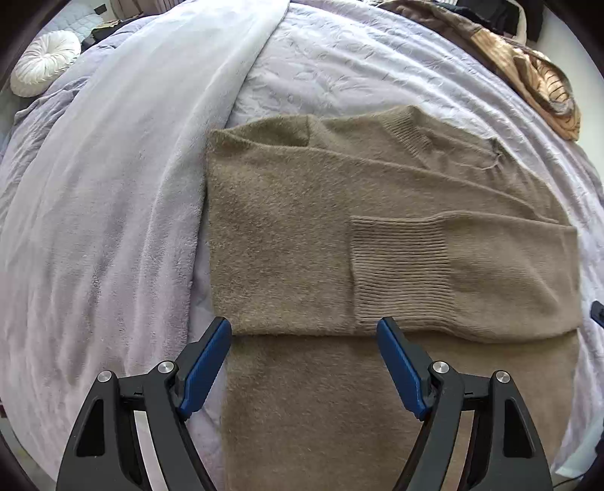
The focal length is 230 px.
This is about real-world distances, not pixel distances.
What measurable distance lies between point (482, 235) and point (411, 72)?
24.2 centimetres

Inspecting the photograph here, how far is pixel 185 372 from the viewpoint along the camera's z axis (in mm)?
69

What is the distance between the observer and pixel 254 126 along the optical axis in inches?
6.77

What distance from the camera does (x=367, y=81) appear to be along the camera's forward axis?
0.208 metres

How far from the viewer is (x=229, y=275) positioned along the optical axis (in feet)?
0.475

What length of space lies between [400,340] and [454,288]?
0.091 m

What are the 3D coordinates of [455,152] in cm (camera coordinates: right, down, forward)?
(15.7, -10.8, 18.3)

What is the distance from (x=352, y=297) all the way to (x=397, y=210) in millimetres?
76

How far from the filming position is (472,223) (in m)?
0.163

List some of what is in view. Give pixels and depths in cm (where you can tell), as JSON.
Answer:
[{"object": "thick pale blanket", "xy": [124, 170], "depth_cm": 16.5}, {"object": "brown striped garment", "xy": [536, 79]}, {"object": "lavender bedspread", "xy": [340, 60], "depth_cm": 21.9}, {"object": "round white cushion", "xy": [45, 60]}, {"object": "tan knit sweater", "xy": [302, 234], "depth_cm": 15.5}]

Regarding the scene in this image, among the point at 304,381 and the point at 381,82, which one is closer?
the point at 304,381

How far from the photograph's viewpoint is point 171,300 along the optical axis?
139 millimetres

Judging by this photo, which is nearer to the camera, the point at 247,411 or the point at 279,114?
the point at 247,411

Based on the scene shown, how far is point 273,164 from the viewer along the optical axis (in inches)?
6.53

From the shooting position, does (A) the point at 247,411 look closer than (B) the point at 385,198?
Yes

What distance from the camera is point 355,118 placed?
190mm

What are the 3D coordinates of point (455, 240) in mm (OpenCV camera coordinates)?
(121, -14, 155)

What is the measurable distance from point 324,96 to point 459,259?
0.658 ft
